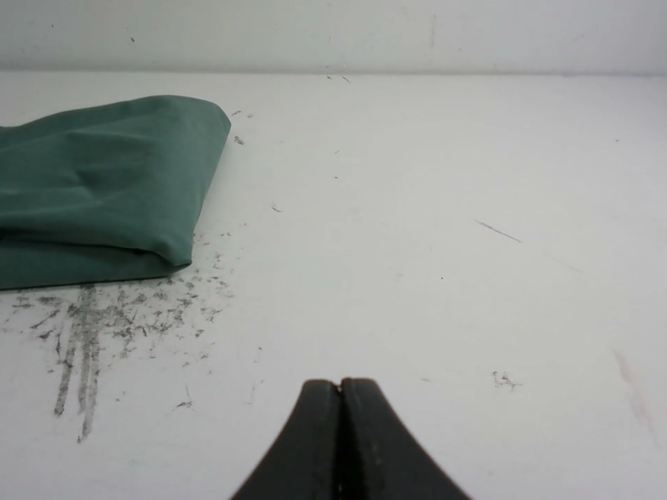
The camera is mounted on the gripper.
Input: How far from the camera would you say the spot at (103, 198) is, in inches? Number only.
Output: 16.0
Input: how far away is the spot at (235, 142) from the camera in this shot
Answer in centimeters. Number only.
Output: 58.0
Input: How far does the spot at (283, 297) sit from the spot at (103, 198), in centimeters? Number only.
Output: 13.5
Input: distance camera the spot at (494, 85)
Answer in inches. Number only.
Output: 28.7
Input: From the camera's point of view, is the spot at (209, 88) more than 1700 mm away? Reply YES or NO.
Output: NO
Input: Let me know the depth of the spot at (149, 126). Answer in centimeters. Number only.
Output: 48.2
